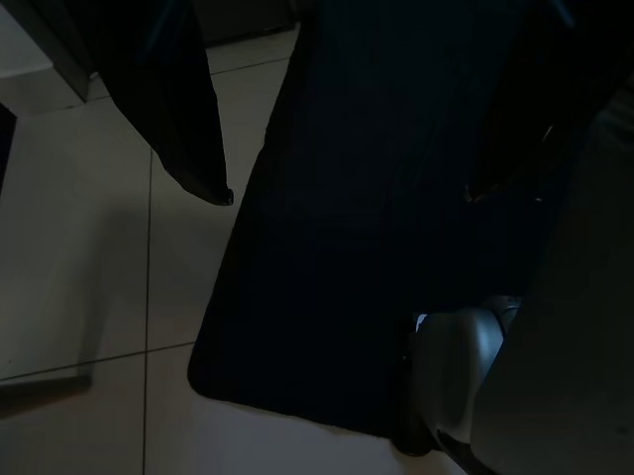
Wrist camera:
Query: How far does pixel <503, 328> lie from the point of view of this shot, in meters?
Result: 0.245 m
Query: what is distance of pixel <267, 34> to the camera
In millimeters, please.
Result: 796 mm
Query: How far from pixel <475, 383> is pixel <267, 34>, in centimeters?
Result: 76.4 cm
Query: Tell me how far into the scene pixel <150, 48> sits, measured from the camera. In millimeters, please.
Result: 66 mm
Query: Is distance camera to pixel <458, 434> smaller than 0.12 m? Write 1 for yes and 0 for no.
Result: 0
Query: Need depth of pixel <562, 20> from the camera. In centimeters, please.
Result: 6.8 cm
